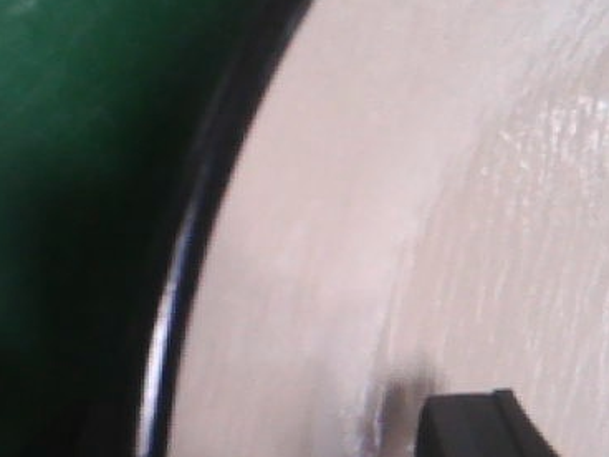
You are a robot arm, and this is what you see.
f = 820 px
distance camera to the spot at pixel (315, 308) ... 5 in
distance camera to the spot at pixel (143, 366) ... 4 in
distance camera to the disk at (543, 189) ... 5 in
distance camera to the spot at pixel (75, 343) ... 5 in
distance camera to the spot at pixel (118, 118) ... 5 in
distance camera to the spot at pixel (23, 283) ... 4 in
